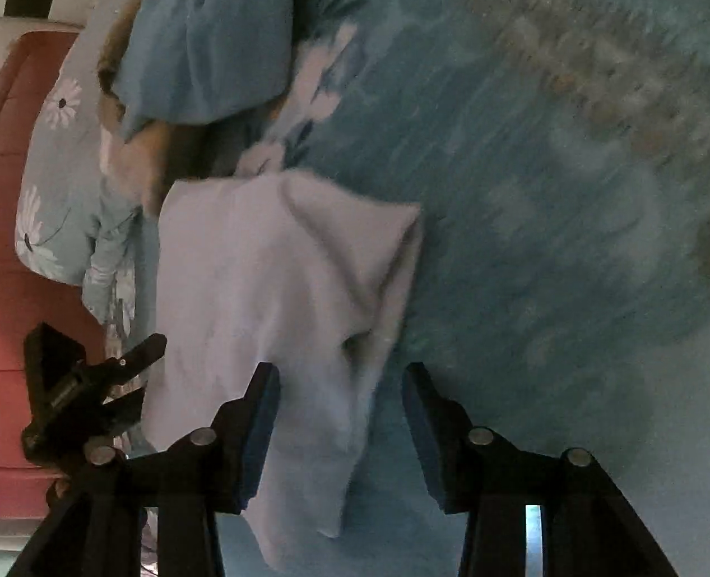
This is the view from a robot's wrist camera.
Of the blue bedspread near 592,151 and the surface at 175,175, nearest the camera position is the blue bedspread near 592,151.
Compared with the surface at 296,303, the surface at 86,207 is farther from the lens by 30.5 centimetres.
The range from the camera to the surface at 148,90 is 18.3 centimetres.
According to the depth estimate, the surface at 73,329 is 68.8 centimetres from the camera.
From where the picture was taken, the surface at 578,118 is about 8.0 centimetres away.
